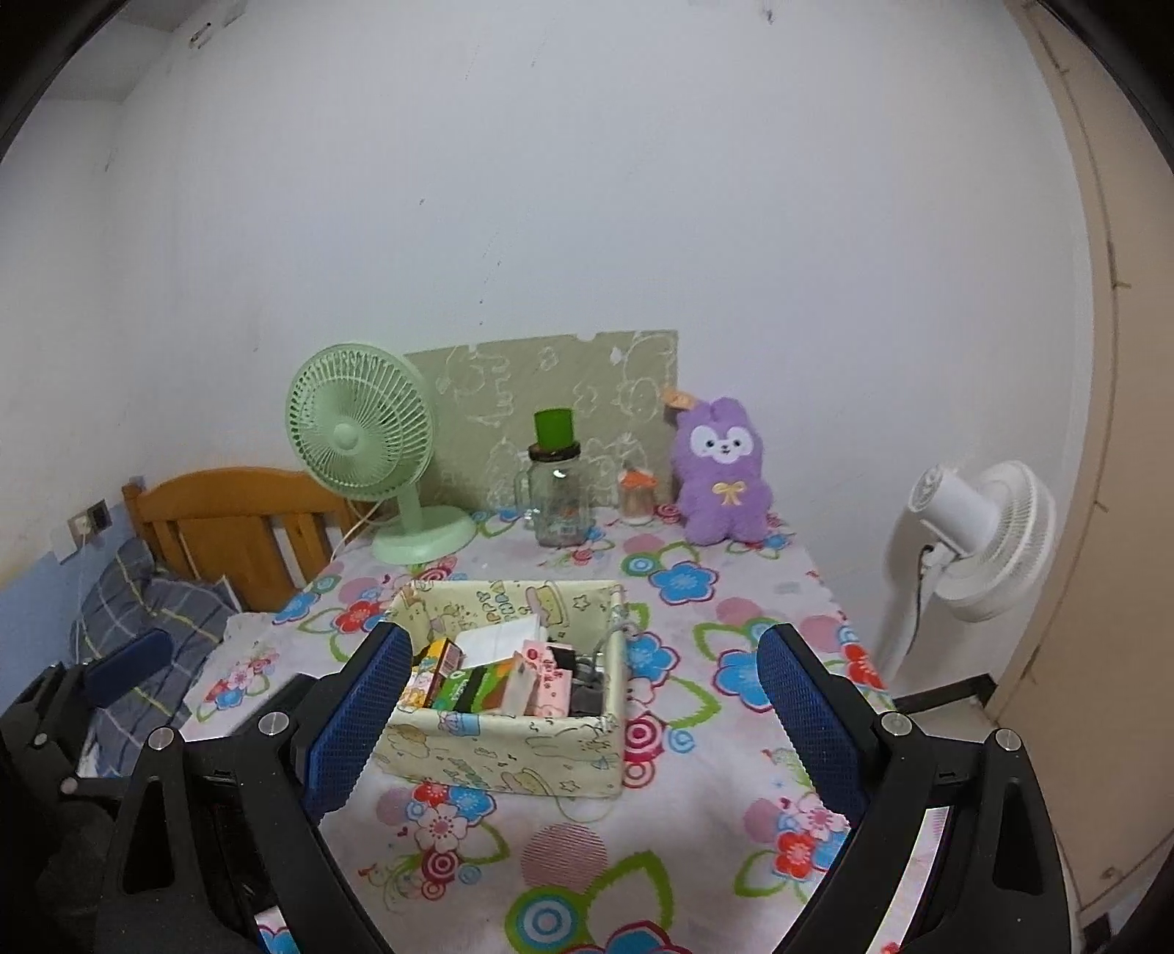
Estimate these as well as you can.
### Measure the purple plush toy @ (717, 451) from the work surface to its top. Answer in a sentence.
In this pose, the height of the purple plush toy @ (717, 451) is 15.5 centimeters.

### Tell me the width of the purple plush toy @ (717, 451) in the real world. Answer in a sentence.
The purple plush toy @ (717, 451) is approximately 11.9 centimeters in width.

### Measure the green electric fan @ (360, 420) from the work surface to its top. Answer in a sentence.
The green electric fan @ (360, 420) rises 30.0 centimeters from the work surface.

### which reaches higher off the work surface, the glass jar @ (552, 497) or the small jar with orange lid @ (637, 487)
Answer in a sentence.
Of the glass jar @ (552, 497) and the small jar with orange lid @ (637, 487), the glass jar is taller.

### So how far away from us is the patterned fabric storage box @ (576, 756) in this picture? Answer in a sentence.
In this image, the depth of the patterned fabric storage box @ (576, 756) is roughly 25.1 centimeters.

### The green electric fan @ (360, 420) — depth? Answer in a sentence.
The green electric fan @ (360, 420) appears at a camera distance of 48.8 centimeters.

